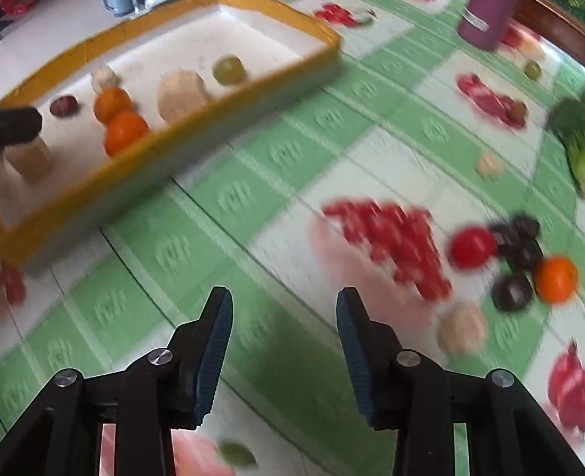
Estimate how far from the lens the spot at 20,80 is. Roughly is fine.
Answer:
It's 55 inches away.
depth of the tray at 200,134
Roughly is fine.
Answer:
The tray at 200,134 sits about 7 inches away.
Which is the more faraway one, the red tomato at 473,248 or the spot at 179,351?
Answer:
The red tomato at 473,248 sits farther back.
Ranking the spot at 497,325 and the spot at 94,137 by distance from the camera, which comes out farther?
Answer:
The spot at 94,137 is the more distant one.
From the camera's viewpoint, is the spot at 438,135 closer in than the spot at 303,304?
Answer:
No.
Looking at this photo, what's the depth of the spot at 270,200? Roughly is fine.
Answer:
Estimated at 8 inches.
How far is it from the red tomato at 473,248 over to the tray at 200,134? Roughly is fine.
Answer:
It's about 7 inches.
